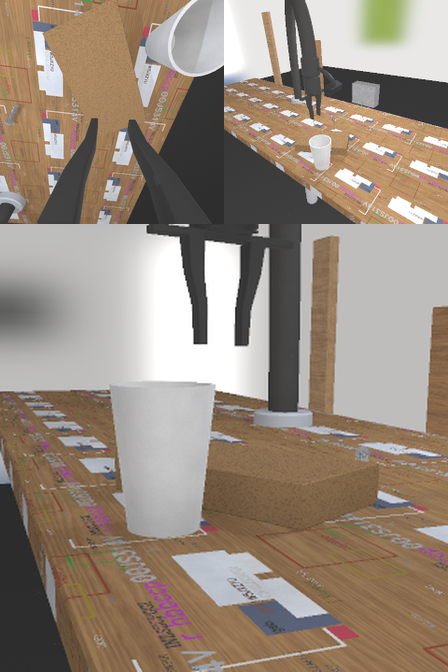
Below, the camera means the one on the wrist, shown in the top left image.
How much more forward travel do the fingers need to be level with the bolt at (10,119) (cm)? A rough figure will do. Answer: 10 centimetres
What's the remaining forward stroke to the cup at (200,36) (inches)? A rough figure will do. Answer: 3 inches
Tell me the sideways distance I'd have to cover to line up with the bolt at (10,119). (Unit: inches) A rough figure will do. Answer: left by 8 inches
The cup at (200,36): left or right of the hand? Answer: right
